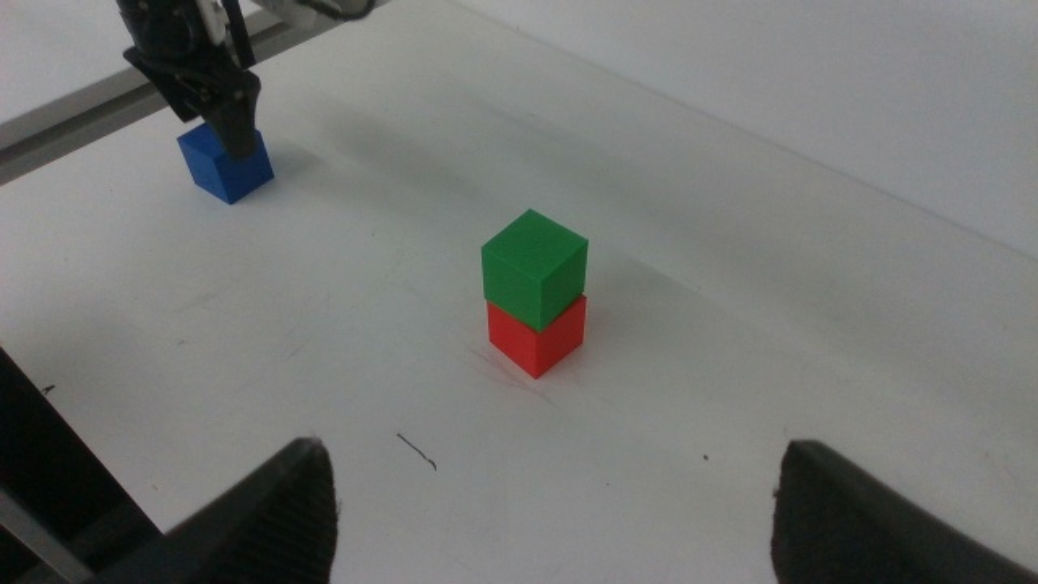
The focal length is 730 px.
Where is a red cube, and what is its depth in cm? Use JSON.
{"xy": [531, 347], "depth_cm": 50.5}
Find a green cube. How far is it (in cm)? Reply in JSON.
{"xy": [536, 253], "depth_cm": 46.0}
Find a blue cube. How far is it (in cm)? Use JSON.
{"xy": [224, 176], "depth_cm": 62.8}
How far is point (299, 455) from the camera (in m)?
0.105
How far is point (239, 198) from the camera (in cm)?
65.0
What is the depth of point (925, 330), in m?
0.561
